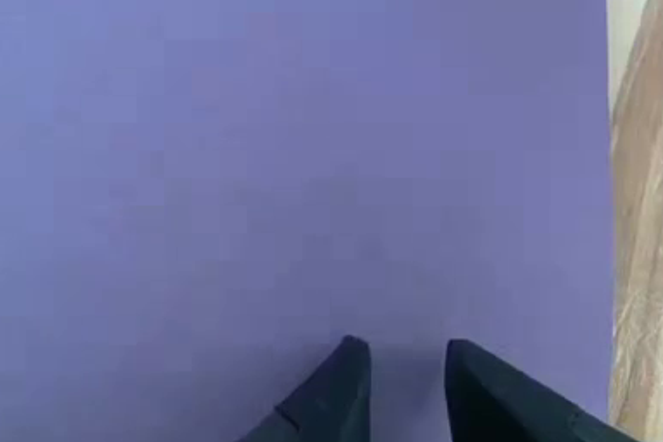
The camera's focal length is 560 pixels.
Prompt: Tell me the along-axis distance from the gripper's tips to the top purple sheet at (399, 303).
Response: 7 millimeters.

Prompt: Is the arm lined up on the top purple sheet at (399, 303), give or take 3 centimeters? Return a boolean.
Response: True

